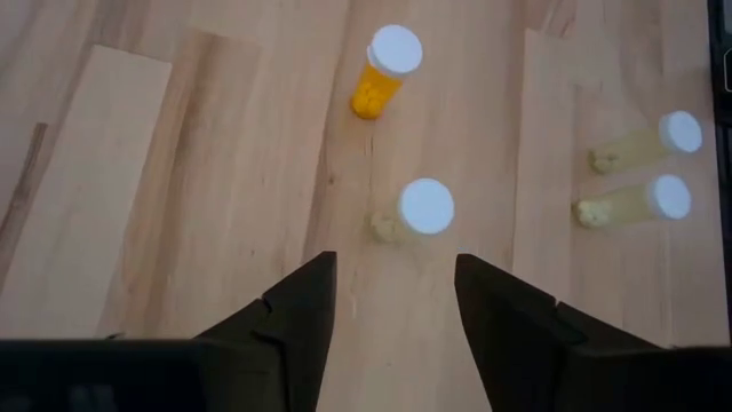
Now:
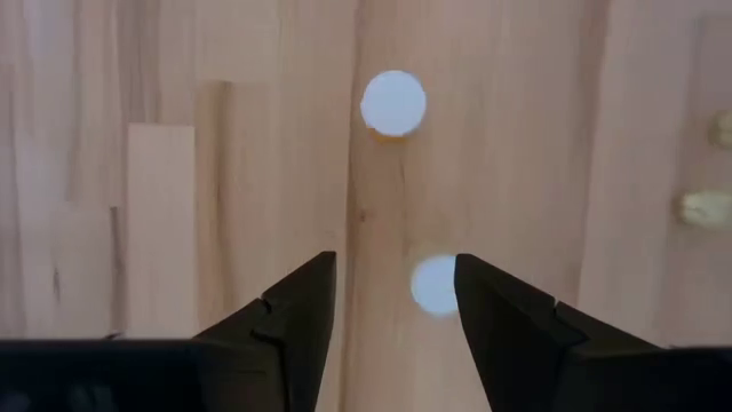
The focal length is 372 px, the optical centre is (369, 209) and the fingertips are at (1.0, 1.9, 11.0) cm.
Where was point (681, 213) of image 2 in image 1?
[578, 215]
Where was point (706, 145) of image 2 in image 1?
[587, 167]
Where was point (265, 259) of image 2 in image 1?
[223, 206]
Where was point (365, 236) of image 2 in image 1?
[331, 197]
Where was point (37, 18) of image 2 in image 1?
out of view
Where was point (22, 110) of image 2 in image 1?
out of view
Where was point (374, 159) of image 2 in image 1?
[347, 132]
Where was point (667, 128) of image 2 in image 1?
[564, 151]
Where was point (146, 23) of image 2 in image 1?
out of view
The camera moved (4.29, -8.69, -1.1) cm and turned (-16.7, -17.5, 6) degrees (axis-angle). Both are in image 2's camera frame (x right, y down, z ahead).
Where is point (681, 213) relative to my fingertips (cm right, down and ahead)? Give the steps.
Same point in image 1: (578, 215)
Lens distortion: small
Without the rotation = (578, 215) rotated by (16.7, 17.5, -6) degrees = (778, 51)
Shift in y = 51 - 213 = -162 px
Pixels from centre = 51 - 209 = -158 px
Depth = (focal length × move down - pixels from centre × move ahead) / shift = (372 × (-8.69) - (-158) × (-1.1)) / (-162) = (-3232.68 - 173.8) / (-162) = -3406.48 / (-162) = 21.0 cm
Right of the camera ≈ 17.9 cm
Down from the camera ≈ 0.2 cm
From the fingertips = (right, down, depth) - fingertips = (17.9, 0.2, 21.0) - (1.0, 1.9, 11.0) = (16.9, -1.7, 10.0) cm
Is that point where the fingertips would close? no
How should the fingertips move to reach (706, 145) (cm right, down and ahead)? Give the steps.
Same point in image 1: (587, 167)
Lens distortion: small
Without the rotation = (587, 167) rotated by (16.7, 17.5, -6) degrees = (805, -25)
Shift in y = -25 - 145 = -170 px
Pixels from centre = -25 - 209 = -234 px
Depth = (focal length × move down - pixels from centre × move ahead) / shift = (372 × (-8.69) - (-234) × (-1.1)) / (-170) = (-3232.68 - 257.4) / (-170) = -3490.08 / (-170) = 20.5 cm
Right of the camera ≈ 18.9 cm
Down from the camera ≈ -3.6 cm
From the fingertips = (right, down, depth) - fingertips = (18.9, -3.6, 20.5) - (1.0, 1.9, 11.0) = (17.9, -5.5, 9.5) cm
Is that point where the fingertips would close? no
